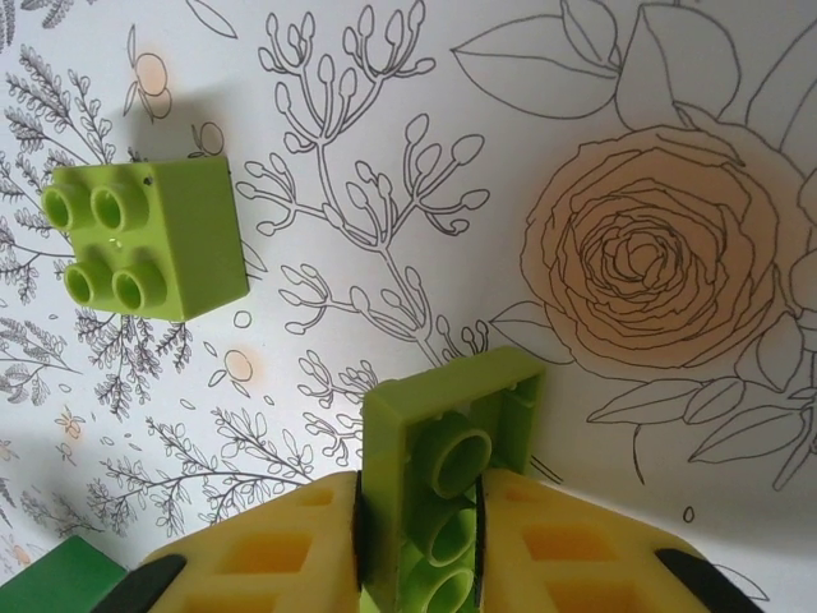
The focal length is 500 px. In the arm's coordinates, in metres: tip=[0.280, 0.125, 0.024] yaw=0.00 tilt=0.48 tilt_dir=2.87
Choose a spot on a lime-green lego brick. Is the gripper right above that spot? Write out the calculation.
Lime-green lego brick: at (441, 434)
Going straight down, the gripper lands at: (418, 496)
Error right in the picture ≈ 0.008 m
Error up in the picture ≈ 0.020 m
Picture right, in the arm's axes = (cos(yaw), sin(yaw)) = (cos(0.00), sin(0.00)) = (1.000, 0.000)
Picture up, in the arm's axes = (-sin(yaw), cos(yaw)) = (0.000, 1.000)
Move = error right × picture right + error up × picture up = 0.008 × (1.000, 0.000) + 0.020 × (0.000, 1.000) = (0.008, 0.020) m
New position = tip + move = (0.280, 0.125) + (0.008, 0.020) = (0.288, 0.145) m
Distance to move = √(0.008² + 0.020²) = 0.022 m
Lined up (within 0.02 m)? 0.022 ≥ 0.02, so no
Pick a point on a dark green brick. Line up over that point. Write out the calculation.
Dark green brick: at (64, 575)
Going straight down, the gripper lands at: (418, 496)
Error right in the picture ≈ -0.155 m
Error up in the picture ≈ -0.092 m
Picture right, in the arm's axes = (cos(yaw), sin(yaw)) = (cos(0.00), sin(0.00)) = (1.000, 0.000)
Picture up, in the arm's axes = (-sin(yaw), cos(yaw)) = (0.000, 1.000)
Move = error right × picture right + error up × picture up = -0.155 × (1.000, 0.000) + (-0.092) × (0.000, 1.000) = (-0.155, -0.092) m
New position = tip + move = (0.280, 0.125) + (-0.155, -0.092) = (0.125, 0.033) m
Distance to move = √((-0.155)² + (-0.092)²) = 0.180 m
Lined up to begin with (within 0.02 m)? 0.180 ≥ 0.02, so no
